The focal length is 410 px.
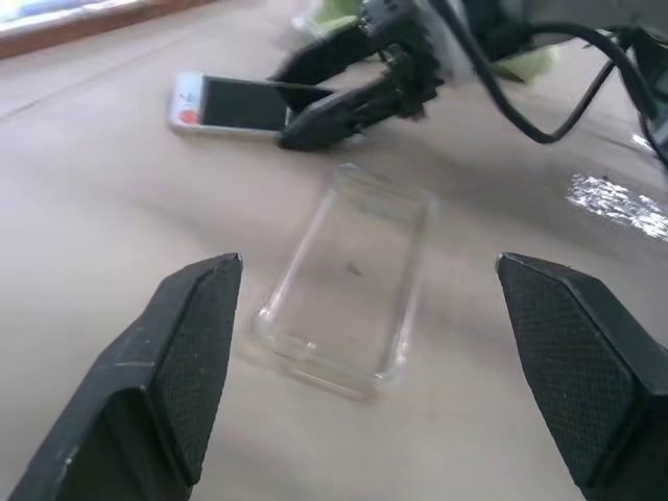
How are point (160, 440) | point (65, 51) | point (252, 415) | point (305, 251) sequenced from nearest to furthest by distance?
point (160, 440) → point (252, 415) → point (305, 251) → point (65, 51)

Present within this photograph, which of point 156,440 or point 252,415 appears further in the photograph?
point 252,415

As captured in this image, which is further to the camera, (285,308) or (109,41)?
(109,41)

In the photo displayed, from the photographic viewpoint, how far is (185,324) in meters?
0.07

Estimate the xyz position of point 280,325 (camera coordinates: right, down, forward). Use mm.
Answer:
(-21, 29, 163)

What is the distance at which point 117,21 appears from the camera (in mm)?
277

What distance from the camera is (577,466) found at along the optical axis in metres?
0.07

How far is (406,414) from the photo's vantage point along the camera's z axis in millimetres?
146

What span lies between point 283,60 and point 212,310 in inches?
10.48

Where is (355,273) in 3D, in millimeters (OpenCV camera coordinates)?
(10, 10, 188)

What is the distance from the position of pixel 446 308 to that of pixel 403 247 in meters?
0.04

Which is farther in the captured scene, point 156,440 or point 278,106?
point 278,106

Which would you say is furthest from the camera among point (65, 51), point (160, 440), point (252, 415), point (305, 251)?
point (65, 51)

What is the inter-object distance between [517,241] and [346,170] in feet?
0.34

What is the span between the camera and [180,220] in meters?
0.18

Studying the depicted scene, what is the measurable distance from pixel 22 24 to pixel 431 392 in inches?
11.78

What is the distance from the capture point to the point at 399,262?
7.79 inches

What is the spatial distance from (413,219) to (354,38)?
11.6 centimetres

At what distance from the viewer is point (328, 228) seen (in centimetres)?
20.5

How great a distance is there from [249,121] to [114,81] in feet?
0.28

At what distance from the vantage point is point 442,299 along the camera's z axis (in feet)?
0.61

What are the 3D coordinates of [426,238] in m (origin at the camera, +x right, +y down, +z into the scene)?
(0.048, -0.007, 0.213)

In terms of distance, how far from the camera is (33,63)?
236 mm
